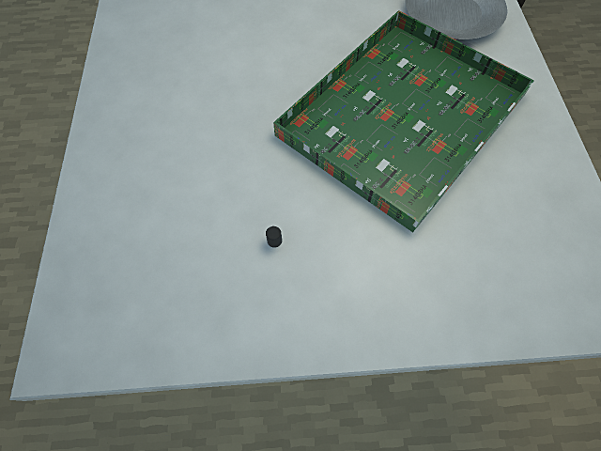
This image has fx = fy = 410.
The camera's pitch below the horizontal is 64°.
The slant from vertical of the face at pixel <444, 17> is 90°.
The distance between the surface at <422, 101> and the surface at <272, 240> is 32.4 cm.
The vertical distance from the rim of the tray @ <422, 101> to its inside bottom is 2.7 cm.
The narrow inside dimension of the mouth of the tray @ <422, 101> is 23.6 cm.
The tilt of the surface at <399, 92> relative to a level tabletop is 0°.
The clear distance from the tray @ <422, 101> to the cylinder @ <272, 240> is 11.5 cm.
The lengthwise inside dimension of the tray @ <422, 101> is 30.1 cm.
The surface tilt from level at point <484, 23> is 21°.
